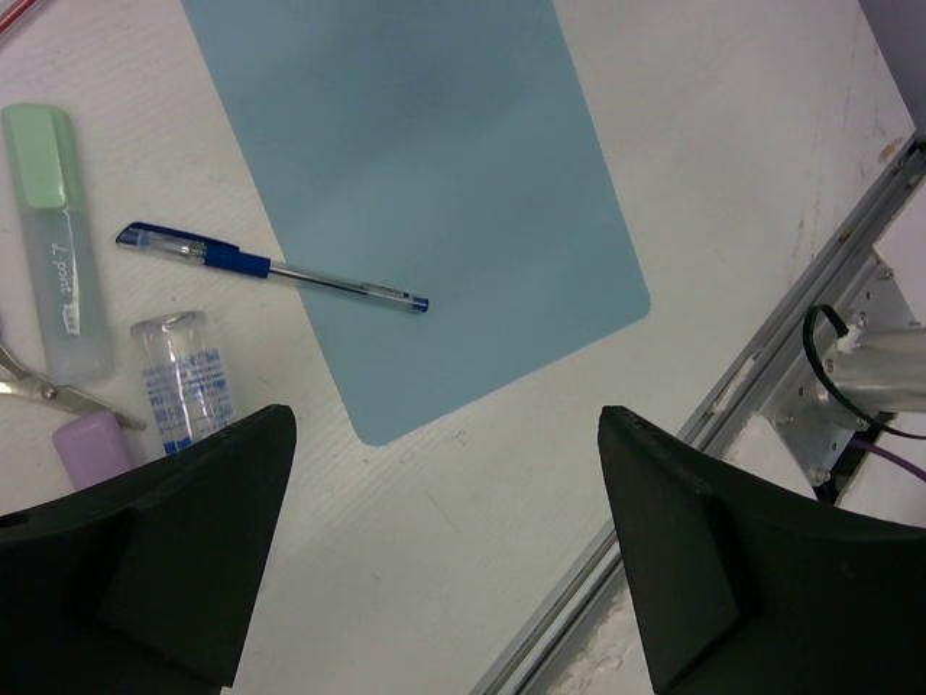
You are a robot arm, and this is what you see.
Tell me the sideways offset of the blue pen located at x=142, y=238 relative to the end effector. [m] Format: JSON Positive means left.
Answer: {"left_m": 0.140}
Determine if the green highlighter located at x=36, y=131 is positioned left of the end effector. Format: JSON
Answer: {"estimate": true}
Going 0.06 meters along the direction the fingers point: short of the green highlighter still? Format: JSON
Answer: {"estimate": true}
